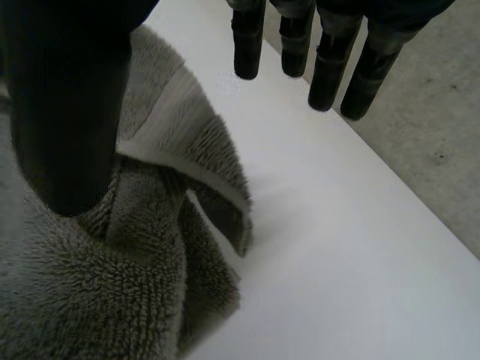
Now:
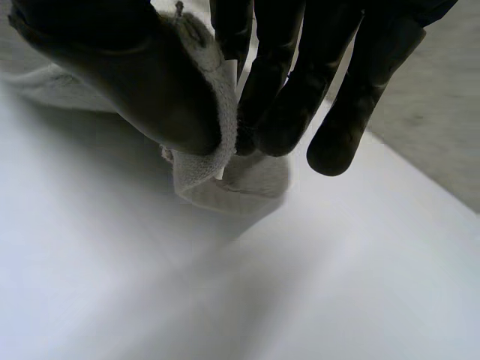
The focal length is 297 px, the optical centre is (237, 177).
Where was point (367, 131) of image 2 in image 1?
[383, 161]
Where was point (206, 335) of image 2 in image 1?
out of view
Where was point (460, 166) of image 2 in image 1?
[479, 216]
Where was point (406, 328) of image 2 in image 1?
out of view
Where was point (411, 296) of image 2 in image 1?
out of view
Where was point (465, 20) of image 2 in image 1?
out of view
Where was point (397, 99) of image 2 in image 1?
[422, 133]
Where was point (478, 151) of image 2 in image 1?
out of view
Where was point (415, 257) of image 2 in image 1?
[429, 317]
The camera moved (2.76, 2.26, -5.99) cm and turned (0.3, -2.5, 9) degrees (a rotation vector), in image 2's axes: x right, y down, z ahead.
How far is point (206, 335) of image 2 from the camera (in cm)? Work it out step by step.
Same point in image 1: out of view, so can't triangulate
Estimated depth ≈ 25.9 cm
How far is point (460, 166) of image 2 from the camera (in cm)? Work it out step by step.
Same point in image 1: (479, 216)
Lens distortion: small
Corrected for the turn = (479, 216) rotated by (-0.3, 2.5, -9) degrees = (505, 178)
Parallax in x = 505 - 460 = 45 px
Pixels from centre = 505 - 237 = 268 px
Depth = (focal length * move right - pixels from centre * move ahead) / parallax = (297 * 2.76 - 268 * (-5.99)) / 45 = (819.72 - (-1605.32)) / 45 = 2425.04 / 45 = 53.9 cm
